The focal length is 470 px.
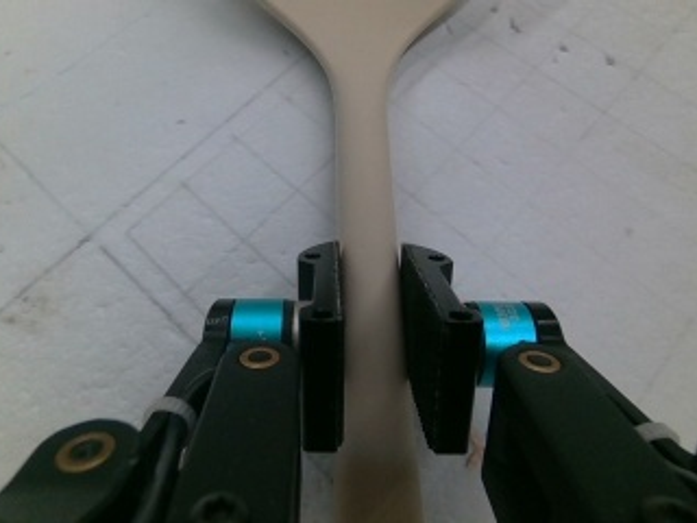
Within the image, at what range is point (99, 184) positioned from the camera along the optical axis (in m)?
0.13

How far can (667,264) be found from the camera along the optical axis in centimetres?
12.5

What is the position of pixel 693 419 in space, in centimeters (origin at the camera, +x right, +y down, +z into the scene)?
(7.8, 3.6, 11.1)

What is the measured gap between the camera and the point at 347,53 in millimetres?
130

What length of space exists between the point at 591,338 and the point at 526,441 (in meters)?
0.07

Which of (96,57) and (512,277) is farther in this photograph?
(96,57)

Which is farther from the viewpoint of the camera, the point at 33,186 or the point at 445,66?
the point at 445,66

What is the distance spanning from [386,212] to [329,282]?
29 mm

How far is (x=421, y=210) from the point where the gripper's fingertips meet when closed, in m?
0.03

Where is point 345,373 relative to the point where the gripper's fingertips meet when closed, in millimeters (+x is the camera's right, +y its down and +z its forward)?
(-5, 14, -23)

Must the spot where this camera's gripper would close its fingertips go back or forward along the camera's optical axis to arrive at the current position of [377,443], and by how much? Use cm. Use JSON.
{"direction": "back", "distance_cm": 2.7}

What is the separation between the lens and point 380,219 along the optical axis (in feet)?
0.34

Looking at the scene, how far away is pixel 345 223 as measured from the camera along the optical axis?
0.10 meters

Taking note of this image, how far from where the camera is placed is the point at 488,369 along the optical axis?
0.242ft

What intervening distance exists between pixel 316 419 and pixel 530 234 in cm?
7.9

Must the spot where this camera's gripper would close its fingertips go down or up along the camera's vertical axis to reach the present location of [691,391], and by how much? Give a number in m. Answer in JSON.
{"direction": "down", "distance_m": 0.023}

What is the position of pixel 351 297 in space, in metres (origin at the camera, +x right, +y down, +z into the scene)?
(0.001, 0.007, 0.096)

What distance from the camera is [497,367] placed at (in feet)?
0.22

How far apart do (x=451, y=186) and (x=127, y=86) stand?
0.329 ft

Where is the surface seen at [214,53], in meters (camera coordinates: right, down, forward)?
(-0.042, -0.065, 0.145)

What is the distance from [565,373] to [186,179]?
104mm

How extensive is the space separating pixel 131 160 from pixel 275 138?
41mm

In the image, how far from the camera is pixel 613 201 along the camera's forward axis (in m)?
0.13

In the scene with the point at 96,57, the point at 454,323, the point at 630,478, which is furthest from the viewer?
the point at 96,57

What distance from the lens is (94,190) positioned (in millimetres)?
125

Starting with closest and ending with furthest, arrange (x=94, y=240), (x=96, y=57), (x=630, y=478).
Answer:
(x=630, y=478), (x=94, y=240), (x=96, y=57)

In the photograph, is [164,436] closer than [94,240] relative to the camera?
Yes
